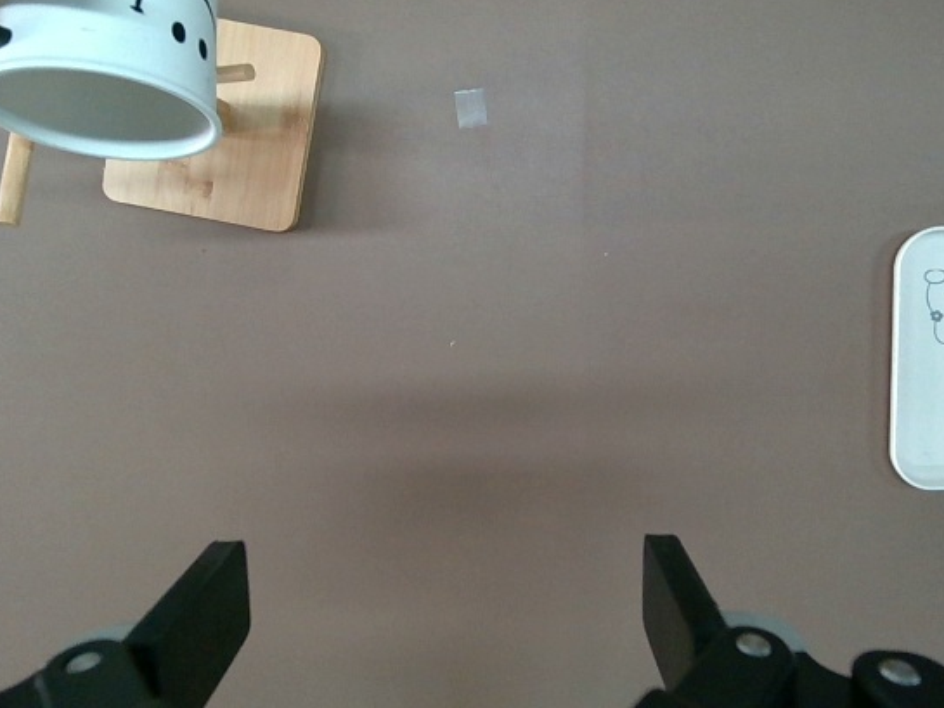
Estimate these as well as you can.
The Euclidean distance from the gripper fingertips to the cup located at (97, 23) is 0.24 m.
